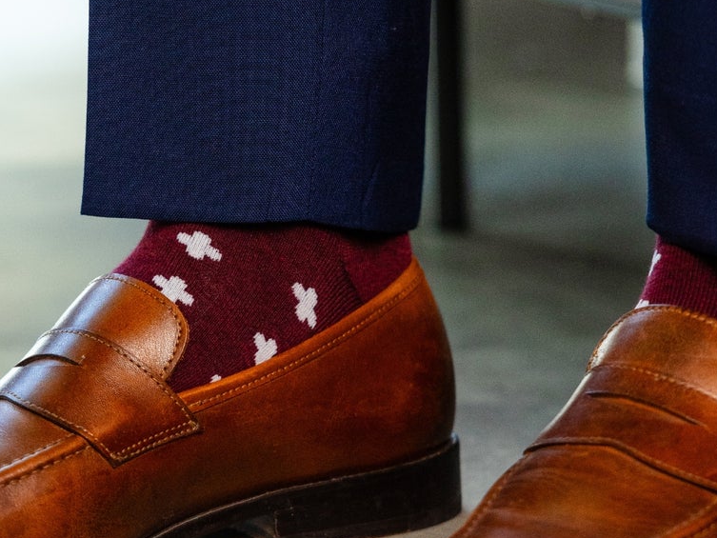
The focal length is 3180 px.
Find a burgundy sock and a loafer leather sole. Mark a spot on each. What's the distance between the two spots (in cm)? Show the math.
Burgundy sock: at (260, 285), depth ~ 111.6 cm
Loafer leather sole: at (253, 519), depth ~ 112.6 cm
Gap in the image plane ~ 8.3 cm
Depth gap = 112.6 - 111.6 = 1.0 cm
Total distance = sqrt(gap in the image plane**2 + depth gap**2) = sqrt(8.3**2 + 1.0**2) = 8.4 cm
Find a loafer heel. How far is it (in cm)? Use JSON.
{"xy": [365, 504], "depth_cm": 114.1}
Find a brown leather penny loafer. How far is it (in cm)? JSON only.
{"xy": [118, 468], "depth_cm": 107.5}
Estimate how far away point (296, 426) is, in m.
1.119
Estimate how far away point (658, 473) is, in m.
1.019
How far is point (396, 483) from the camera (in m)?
1.147
